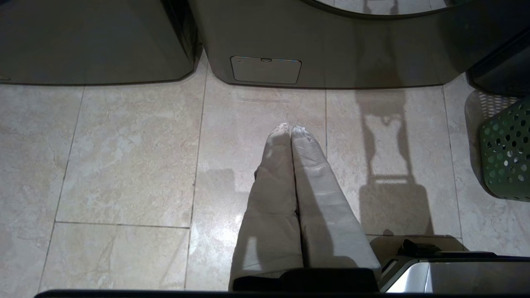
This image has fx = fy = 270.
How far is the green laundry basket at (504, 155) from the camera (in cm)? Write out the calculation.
True size: about 20.9 cm
Endpoints: (504, 109), (504, 198)
Apparent size = 198 - 109 = 89 px
Depth = focal length * true size / apparent size = 270 * 20.9 / 89 = 63.4 cm
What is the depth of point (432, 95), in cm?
75.0
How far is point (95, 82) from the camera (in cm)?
72.2
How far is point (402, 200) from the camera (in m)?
0.68
